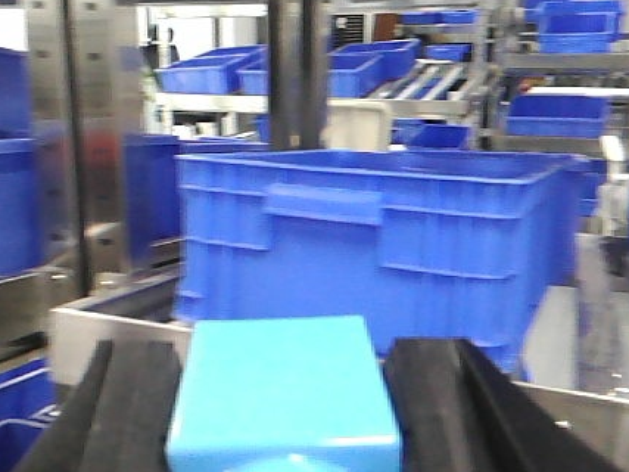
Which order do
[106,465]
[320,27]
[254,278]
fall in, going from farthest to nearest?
1. [320,27]
2. [254,278]
3. [106,465]

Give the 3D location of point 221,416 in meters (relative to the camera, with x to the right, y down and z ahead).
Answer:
(-0.012, 0.023, 0.096)

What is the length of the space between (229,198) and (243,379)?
59.5cm

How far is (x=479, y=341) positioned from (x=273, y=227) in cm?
20.6

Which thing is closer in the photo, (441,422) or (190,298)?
(441,422)

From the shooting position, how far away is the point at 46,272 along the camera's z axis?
2.626 ft

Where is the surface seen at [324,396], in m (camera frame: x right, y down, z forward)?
(0.001, 0.022, 0.102)

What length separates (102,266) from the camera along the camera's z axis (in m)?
0.792

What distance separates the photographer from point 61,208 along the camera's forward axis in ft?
2.568

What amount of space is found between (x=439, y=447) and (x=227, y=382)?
29mm

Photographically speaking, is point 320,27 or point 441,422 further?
point 320,27

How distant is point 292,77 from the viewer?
3.951ft

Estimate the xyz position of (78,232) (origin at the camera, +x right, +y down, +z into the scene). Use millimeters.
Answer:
(-257, -4, 788)

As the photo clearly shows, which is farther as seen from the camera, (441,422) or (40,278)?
(40,278)

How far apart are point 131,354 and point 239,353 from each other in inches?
0.67

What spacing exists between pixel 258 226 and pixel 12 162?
30.6 centimetres

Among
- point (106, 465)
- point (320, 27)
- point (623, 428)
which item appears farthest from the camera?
point (320, 27)

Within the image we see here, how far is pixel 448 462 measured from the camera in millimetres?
93

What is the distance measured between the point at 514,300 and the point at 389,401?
1.760 feet

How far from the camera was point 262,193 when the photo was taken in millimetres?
674

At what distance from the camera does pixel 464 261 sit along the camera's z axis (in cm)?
60.4

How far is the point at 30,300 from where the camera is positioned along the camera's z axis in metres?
0.806

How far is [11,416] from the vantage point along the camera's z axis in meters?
1.391
